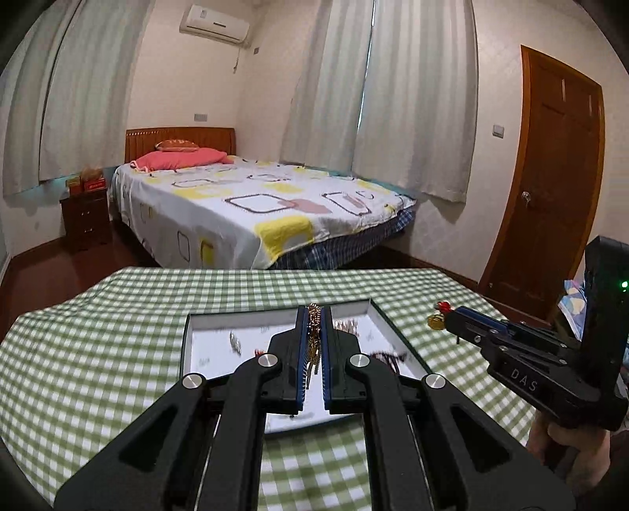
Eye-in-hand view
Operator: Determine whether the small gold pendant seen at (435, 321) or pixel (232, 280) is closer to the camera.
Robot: the small gold pendant seen at (435, 321)
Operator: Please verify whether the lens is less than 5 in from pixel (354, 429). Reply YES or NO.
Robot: NO
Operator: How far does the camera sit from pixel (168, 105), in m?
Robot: 1.825 m
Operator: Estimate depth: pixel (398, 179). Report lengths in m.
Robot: 1.643 m
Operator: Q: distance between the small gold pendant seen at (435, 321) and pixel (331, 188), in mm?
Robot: 1225 mm
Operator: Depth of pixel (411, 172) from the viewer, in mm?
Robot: 1570 mm
